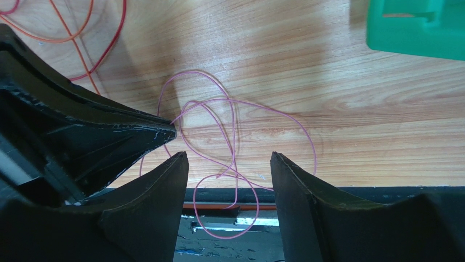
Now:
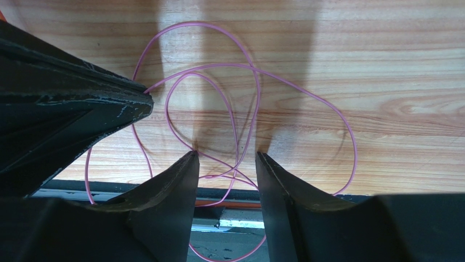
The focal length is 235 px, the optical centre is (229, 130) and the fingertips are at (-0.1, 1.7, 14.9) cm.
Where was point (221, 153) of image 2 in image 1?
[221, 157]
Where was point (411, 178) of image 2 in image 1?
[382, 165]
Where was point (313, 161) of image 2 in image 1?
[291, 157]
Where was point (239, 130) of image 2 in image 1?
[229, 137]
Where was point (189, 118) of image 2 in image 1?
[196, 133]
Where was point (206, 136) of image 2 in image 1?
[209, 144]
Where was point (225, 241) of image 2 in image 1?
[247, 241]
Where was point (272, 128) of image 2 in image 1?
[251, 133]
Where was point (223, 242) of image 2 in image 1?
[245, 241]
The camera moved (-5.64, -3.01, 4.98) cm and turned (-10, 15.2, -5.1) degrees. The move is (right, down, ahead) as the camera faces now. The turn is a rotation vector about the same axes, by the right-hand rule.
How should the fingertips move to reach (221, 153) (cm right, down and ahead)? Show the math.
Match in image 1: (221, 157)
Lens distortion: small
With the camera's turn undone = (221, 157) rotated by (10, -15.2, 5.1) degrees = (156, 112)
Disparity in x = 156 - 221 = -65 px
Pixels from centre = 156 - 229 = -73 px
Depth = (focal length · move right - pixels from centre · move ahead) / disparity = (235 · (-5.64) - (-73) · 4.98) / (-65) = (-1325.4 - (-363.54)) / (-65) = -961.86 / (-65) = 14.8 cm
Right of the camera = (x - centre x) · depth / focal length = (221 - 229) · 14.8 / 235 = -0.5 cm
Down from the camera = (y - centre y) · depth / focal length = (153 - 130) · 14.8 / 235 = 1.4 cm
Offset = (right, down, depth) - fingertips = (-0.5, 1.4, 14.8) - (-0.1, 1.7, 14.9) = (-0.4, -0.3, -0.1) cm
Between the fingers? yes
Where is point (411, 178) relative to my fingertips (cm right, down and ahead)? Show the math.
Match in image 1: (382, 165)
Lens distortion: small
With the camera's turn undone = (382, 165) rotated by (10, -15.2, 5.1) degrees = (302, 131)
Disparity in x = 302 - 411 = -109 px
Pixels from centre = 302 - 229 = 73 px
Depth = (focal length · move right - pixels from centre · move ahead) / disparity = (235 · (-5.64) - 73 · 4.98) / (-109) = (-1325.4 - 363.54) / (-109) = -1688.94 / (-109) = 15.5 cm
Right of the camera = (x - centre x) · depth / focal length = (411 - 229) · 15.5 / 235 = 12.0 cm
Down from the camera = (y - centre y) · depth / focal length = (178 - 130) · 15.5 / 235 = 3.2 cm
Offset = (right, down, depth) - fingertips = (12.0, 3.2, 15.5) - (-0.1, 1.7, 14.9) = (12.1, 1.5, 0.6) cm
Between the fingers? no
